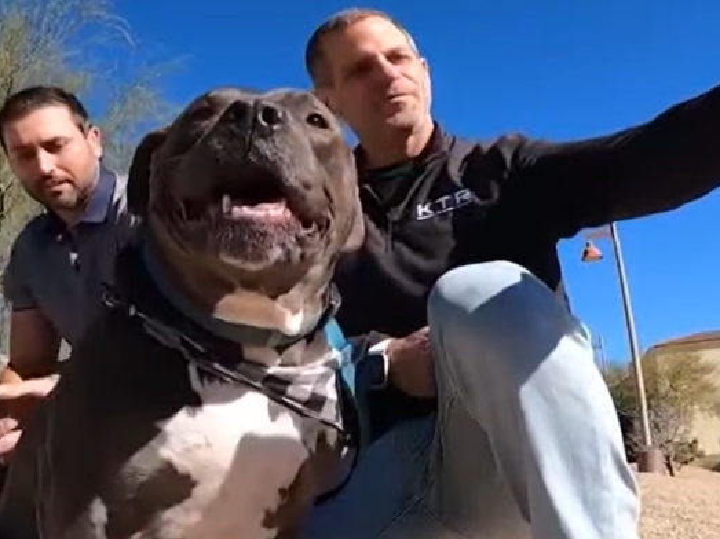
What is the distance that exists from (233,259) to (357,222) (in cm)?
42

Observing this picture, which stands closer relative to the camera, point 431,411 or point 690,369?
point 431,411

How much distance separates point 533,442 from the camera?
1848 mm

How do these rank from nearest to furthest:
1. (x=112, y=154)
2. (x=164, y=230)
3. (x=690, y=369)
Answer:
(x=164, y=230) → (x=112, y=154) → (x=690, y=369)

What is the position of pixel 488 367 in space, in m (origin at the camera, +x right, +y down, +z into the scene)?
(0.21, 0.16, 1.93)

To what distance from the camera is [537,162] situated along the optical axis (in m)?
2.58

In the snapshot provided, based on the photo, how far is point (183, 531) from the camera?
7.33ft

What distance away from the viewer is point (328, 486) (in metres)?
2.42

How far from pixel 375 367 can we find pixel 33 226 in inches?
57.3

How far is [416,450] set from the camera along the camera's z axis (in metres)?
2.42

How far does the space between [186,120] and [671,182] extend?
106cm

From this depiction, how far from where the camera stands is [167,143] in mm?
2584

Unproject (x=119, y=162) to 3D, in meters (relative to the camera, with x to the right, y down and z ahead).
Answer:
(-2.97, -1.32, 14.18)

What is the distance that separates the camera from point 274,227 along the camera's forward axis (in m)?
2.41

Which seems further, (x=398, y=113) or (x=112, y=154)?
(x=112, y=154)

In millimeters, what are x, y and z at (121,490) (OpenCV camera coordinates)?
(-450, 418, 2173)

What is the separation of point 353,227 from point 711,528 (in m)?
9.73

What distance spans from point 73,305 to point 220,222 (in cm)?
90

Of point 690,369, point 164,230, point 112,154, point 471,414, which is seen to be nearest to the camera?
point 471,414

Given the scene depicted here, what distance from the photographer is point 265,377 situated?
2.34 m

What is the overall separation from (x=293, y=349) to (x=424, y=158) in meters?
0.62

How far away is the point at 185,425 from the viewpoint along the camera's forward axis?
2.23 meters

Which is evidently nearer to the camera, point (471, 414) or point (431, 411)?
point (471, 414)
